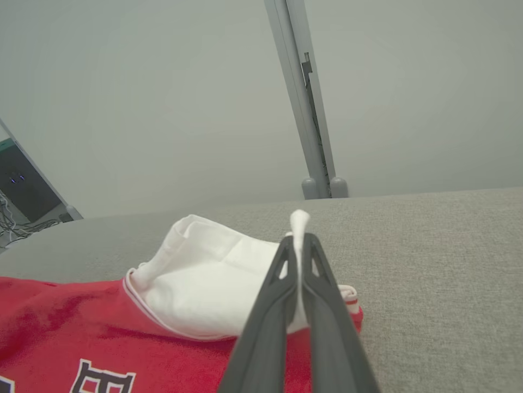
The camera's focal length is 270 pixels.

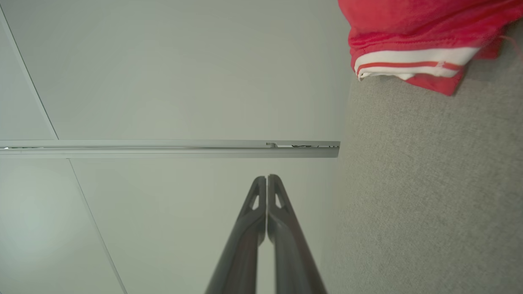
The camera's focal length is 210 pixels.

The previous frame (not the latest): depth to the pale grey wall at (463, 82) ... 16.9 in.
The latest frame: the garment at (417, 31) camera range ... 5.2 in.
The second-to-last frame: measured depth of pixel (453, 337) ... 5.2 in.
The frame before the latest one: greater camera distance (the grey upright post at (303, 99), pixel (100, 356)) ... The grey upright post at (303, 99).
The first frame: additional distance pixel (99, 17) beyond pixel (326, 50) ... 6.1 in.
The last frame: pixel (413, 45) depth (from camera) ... 5.5 in.
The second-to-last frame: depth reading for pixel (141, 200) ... 37.9 in.
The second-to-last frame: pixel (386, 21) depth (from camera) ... 17.2 in.
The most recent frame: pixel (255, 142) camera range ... 28.9 in.
